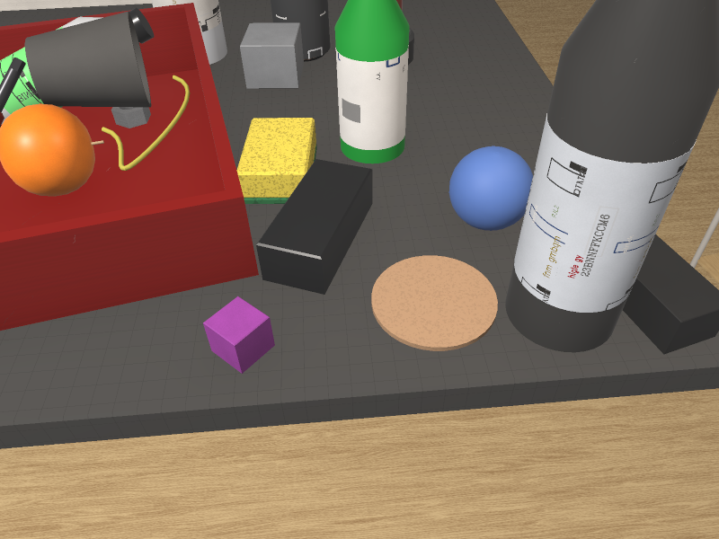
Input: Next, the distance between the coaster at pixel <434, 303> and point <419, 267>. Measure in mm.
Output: 38 millimeters
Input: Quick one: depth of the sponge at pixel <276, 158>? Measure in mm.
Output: 508 millimeters
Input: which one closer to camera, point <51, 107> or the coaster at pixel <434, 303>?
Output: The coaster at pixel <434, 303>
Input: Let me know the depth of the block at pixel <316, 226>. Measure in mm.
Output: 433 millimeters
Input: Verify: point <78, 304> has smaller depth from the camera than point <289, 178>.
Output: Yes
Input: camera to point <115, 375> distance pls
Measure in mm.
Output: 388 millimeters
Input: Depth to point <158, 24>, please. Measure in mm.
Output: 659 millimeters
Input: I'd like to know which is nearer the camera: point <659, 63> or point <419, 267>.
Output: Point <659, 63>
